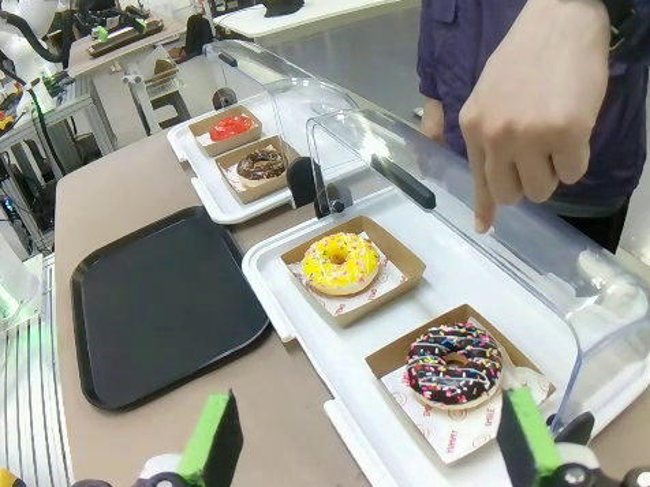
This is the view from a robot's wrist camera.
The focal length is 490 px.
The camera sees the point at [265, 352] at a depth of 55.0 centimeters.
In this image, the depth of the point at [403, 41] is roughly 204.7 centimeters.
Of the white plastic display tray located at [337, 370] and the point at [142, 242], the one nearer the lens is the white plastic display tray located at [337, 370].
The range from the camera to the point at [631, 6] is 23.8 centimeters.
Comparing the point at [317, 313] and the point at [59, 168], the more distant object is the point at [59, 168].
